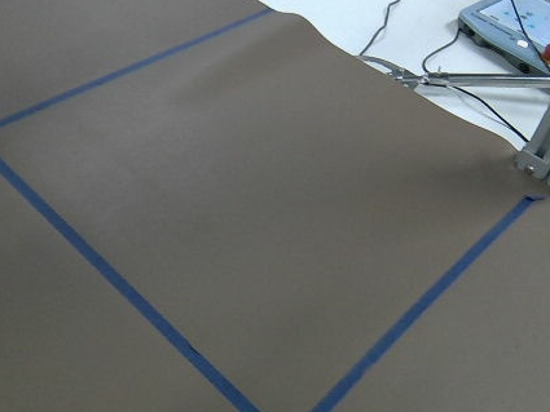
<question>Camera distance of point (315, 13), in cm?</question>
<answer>Approximately 107.5 cm.</answer>
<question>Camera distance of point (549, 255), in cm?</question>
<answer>Approximately 55.1 cm.</answer>
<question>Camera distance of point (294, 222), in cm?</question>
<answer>Approximately 56.1 cm.</answer>
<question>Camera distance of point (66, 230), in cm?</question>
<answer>Approximately 53.0 cm.</answer>
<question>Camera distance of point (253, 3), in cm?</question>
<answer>Approximately 91.3 cm.</answer>
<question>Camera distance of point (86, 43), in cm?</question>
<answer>Approximately 78.5 cm.</answer>
